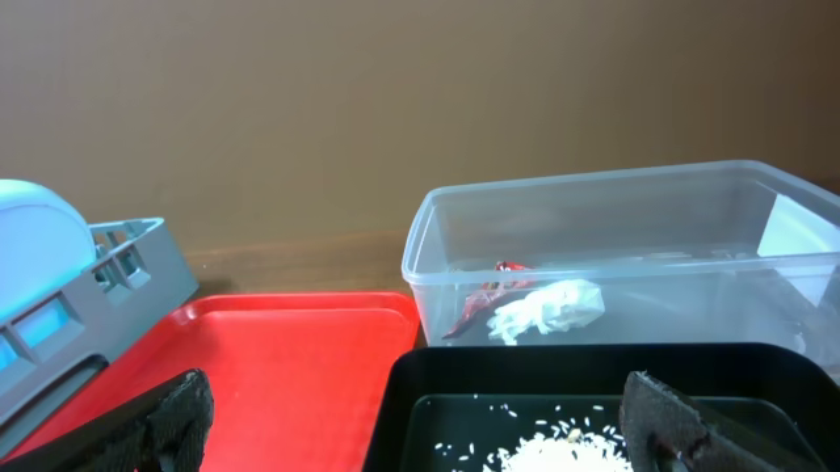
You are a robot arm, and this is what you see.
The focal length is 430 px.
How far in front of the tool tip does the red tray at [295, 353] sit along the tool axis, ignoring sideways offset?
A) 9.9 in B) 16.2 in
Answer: A)
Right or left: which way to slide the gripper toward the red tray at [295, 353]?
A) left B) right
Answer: A)
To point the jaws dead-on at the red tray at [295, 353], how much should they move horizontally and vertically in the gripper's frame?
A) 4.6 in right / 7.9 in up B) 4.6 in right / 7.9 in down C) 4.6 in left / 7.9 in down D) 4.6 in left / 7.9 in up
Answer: C)
